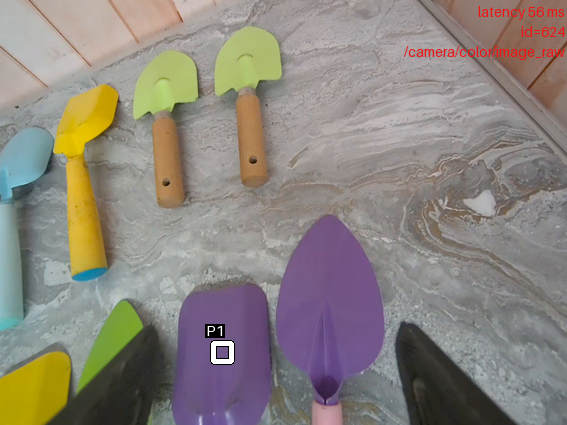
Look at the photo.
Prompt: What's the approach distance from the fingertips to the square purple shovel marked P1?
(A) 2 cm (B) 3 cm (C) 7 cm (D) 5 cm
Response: (C) 7 cm

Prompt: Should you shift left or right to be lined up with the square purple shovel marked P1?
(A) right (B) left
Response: (B) left

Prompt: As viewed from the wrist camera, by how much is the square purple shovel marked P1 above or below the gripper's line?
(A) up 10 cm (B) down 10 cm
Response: (B) down 10 cm

